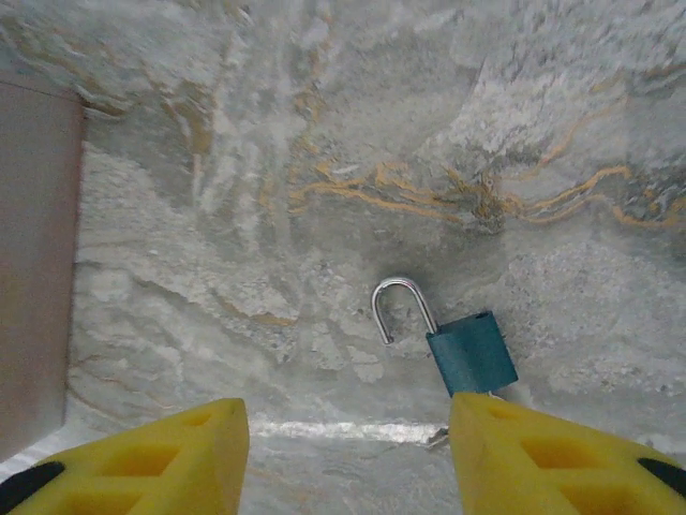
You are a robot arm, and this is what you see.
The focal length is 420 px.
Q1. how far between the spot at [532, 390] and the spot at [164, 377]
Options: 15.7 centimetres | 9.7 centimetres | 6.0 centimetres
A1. 15.7 centimetres

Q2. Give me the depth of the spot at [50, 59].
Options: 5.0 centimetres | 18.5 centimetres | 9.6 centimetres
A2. 18.5 centimetres

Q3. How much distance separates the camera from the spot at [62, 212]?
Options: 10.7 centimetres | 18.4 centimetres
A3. 18.4 centimetres

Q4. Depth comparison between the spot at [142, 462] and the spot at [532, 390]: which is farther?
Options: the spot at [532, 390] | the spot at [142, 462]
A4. the spot at [532, 390]

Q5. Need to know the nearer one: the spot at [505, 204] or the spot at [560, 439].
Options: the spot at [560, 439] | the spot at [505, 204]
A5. the spot at [560, 439]

